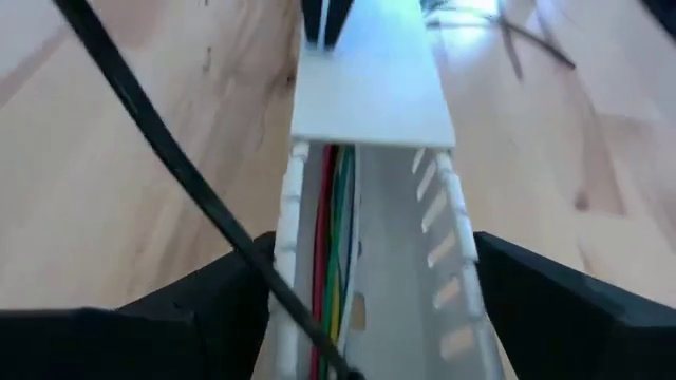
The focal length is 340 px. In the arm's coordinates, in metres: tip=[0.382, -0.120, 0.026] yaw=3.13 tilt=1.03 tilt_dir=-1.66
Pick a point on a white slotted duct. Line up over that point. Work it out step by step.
White slotted duct: at (401, 263)
Where the gripper would land: (361, 280)
Offset right in the picture: about 0.016 m
Offset up in the picture: about 0.007 m
Picture right, in the arm's axes = (cos(yaw), sin(yaw)) = (cos(3.13), sin(3.13)) = (-1.000, 0.012)
Picture up, in the arm's axes = (-sin(yaw), cos(yaw)) = (-0.012, -1.000)
Move = offset right * picture right + offset up * picture up = 0.016 * (-1.000, 0.012) + 0.007 * (-0.012, -1.000) = (-0.016, -0.007) m
Target = tip + move = (0.382, -0.120) + (-0.016, -0.007) = (0.366, -0.127) m
Distance to move = sqrt((-0.016)^2 + (-0.007)^2) = 0.017 m
Already lined up (within 0.02 m)? 0.017 < 0.02, so yes
